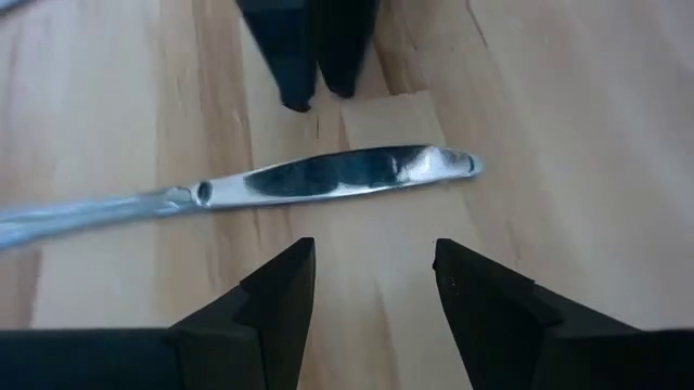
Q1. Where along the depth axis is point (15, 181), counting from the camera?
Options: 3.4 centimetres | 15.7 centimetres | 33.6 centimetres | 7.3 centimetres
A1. 15.7 centimetres

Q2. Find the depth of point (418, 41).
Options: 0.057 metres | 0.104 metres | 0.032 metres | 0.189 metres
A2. 0.189 metres

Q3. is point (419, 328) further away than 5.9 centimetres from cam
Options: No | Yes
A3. Yes

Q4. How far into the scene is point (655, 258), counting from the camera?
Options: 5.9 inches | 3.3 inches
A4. 5.9 inches

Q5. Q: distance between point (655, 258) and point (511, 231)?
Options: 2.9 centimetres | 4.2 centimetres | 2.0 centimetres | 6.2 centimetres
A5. 6.2 centimetres

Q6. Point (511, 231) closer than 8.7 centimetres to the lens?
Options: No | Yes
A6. No

